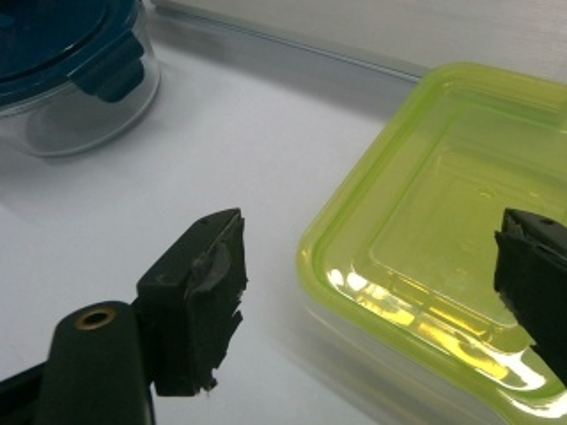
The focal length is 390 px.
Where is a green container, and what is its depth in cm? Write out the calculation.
Position in the image: (484, 232)
Opposite edges: (437, 385), (513, 74)
Apparent size = sqrt((513 - 437)^2 + (385 - 74)^2) = 320 px
Physical size ≈ 15.3 cm
Distance = focal length * physical size / apparent size = 390 * 15.3 / 320 = 18.6 cm
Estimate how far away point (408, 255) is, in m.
0.201
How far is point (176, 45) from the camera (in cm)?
34.7
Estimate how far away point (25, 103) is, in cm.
22.7
